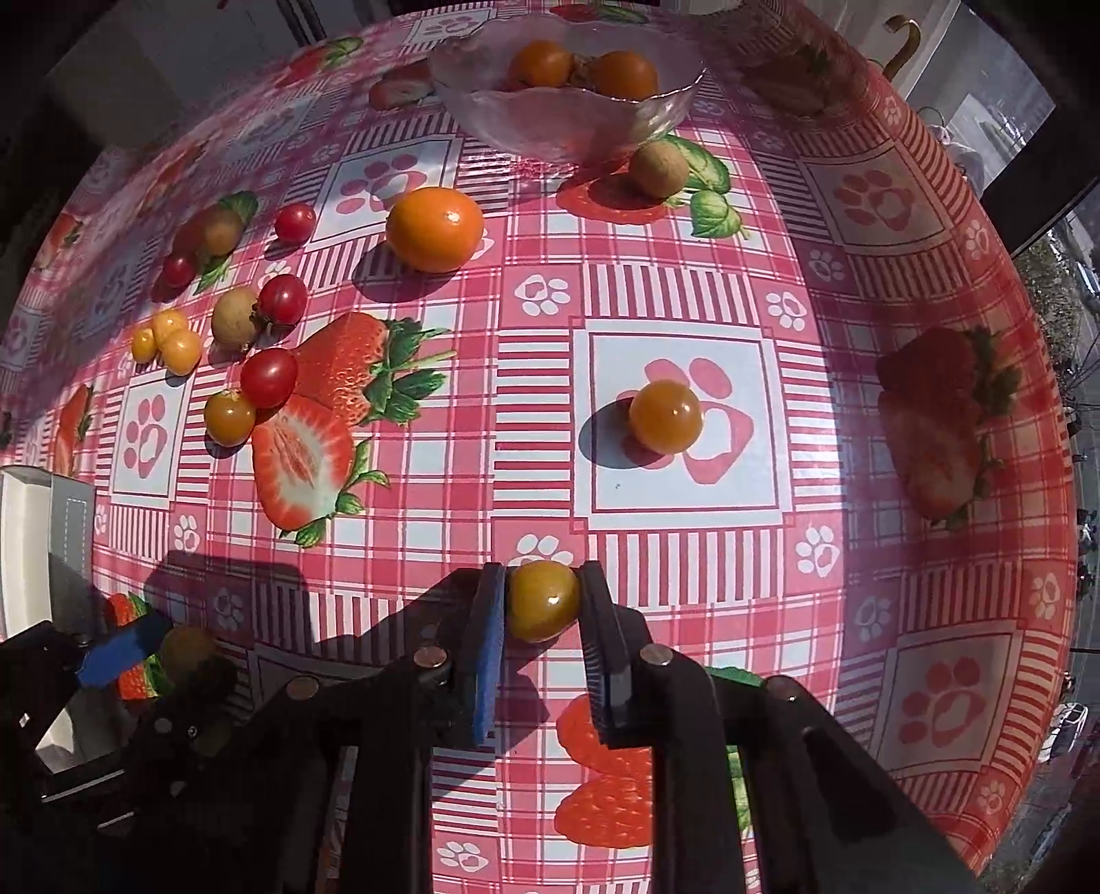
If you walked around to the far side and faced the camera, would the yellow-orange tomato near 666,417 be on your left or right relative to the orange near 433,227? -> left
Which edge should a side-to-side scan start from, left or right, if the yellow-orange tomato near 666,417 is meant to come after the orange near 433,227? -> left
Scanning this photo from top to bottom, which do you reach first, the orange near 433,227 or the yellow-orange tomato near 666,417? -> the orange
